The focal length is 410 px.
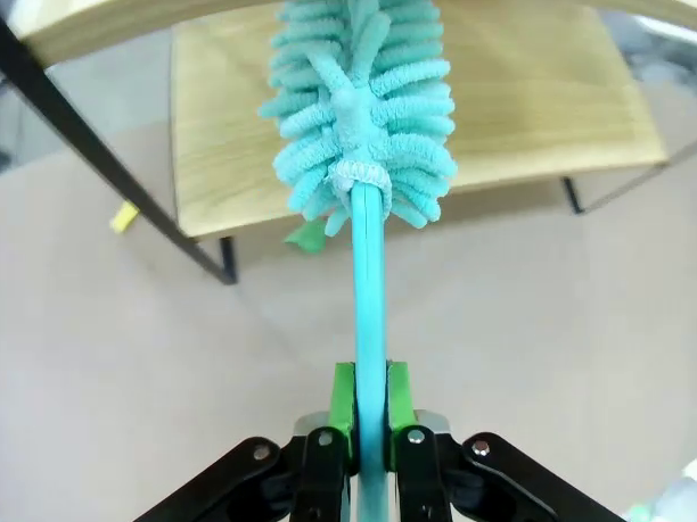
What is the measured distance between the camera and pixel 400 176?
5.38 inches

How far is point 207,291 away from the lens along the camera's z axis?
0.390 metres

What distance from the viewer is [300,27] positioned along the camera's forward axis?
128 millimetres

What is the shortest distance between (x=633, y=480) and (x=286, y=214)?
517mm

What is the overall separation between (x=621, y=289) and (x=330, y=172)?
457 millimetres

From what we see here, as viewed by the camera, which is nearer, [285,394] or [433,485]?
[433,485]

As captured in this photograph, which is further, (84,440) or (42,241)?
(42,241)

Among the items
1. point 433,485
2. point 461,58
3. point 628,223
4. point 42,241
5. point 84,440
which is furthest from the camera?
point 628,223

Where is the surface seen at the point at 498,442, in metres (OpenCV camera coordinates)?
(0.040, 0.048, 0.098)

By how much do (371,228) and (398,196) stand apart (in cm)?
2.5

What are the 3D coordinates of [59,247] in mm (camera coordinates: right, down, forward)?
(-324, -17, 385)

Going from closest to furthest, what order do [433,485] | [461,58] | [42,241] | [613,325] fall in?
1. [433,485]
2. [461,58]
3. [42,241]
4. [613,325]

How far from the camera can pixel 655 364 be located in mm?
413

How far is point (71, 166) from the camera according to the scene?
1.336ft

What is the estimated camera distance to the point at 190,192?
245 millimetres

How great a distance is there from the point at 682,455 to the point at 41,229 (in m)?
0.877

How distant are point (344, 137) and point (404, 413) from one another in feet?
0.280

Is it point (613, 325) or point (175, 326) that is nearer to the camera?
point (175, 326)

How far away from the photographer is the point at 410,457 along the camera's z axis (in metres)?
0.097

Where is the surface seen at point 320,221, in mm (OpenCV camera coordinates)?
(-28, -39, 408)

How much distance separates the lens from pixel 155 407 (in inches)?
14.18

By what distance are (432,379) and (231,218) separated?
255 millimetres

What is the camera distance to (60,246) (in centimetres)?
38.6
